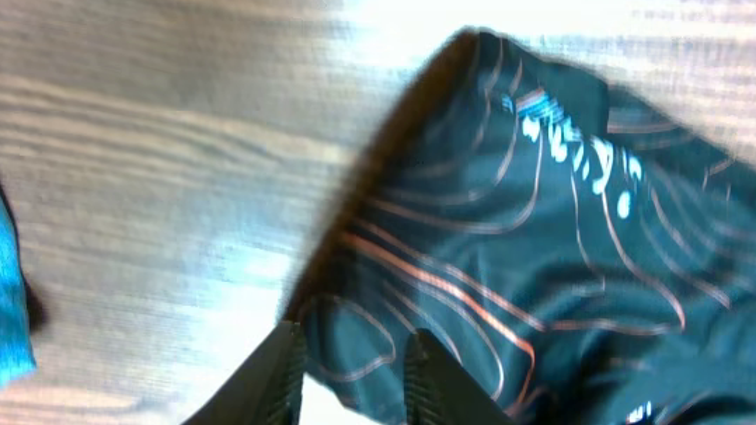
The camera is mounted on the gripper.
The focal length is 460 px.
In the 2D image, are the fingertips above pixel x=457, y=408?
Yes.
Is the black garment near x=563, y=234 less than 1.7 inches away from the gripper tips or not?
No.
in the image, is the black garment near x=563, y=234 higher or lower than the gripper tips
Higher.
